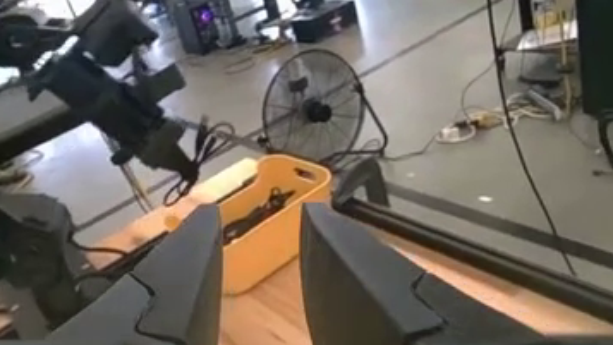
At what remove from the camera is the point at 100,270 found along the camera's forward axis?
746mm

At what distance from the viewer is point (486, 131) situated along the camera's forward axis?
2.692 meters

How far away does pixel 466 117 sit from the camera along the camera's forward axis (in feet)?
9.354

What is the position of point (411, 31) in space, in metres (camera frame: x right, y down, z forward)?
(0.758, -1.049, 4.237)

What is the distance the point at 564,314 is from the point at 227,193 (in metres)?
0.508

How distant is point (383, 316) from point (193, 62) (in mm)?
5215

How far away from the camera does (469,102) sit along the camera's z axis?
3.001 metres

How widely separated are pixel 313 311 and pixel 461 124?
9.172ft

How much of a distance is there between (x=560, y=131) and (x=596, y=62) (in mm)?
317

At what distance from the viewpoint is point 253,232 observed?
2.113 ft

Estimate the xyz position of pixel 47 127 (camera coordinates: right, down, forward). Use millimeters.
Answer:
(-535, -90, 1076)

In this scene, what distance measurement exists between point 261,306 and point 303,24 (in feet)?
13.913

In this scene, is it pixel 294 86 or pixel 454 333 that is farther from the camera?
pixel 294 86

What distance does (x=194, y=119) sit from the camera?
382.4 centimetres

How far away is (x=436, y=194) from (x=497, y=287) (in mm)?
1753

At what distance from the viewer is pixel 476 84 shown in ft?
10.400

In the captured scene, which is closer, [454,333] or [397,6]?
[454,333]

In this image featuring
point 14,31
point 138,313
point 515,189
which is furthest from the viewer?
point 515,189

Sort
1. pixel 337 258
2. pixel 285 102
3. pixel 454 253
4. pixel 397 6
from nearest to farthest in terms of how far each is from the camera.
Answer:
pixel 337 258 < pixel 454 253 < pixel 285 102 < pixel 397 6

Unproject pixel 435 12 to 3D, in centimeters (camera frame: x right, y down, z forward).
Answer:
(99.3, -126.4, 451.9)

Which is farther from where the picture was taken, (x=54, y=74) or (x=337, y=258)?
(x=54, y=74)

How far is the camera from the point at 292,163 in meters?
0.787

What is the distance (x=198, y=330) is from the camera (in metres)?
0.066
